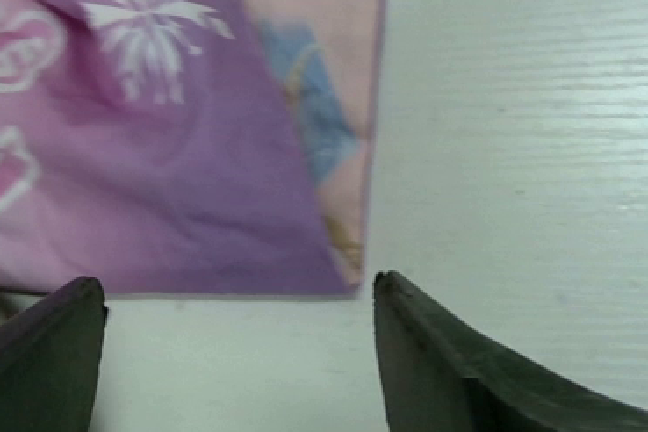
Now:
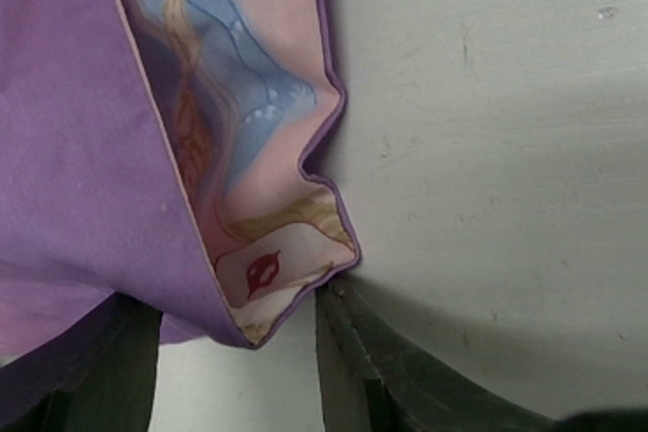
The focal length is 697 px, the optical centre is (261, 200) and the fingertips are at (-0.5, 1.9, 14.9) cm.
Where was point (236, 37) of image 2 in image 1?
[324, 101]
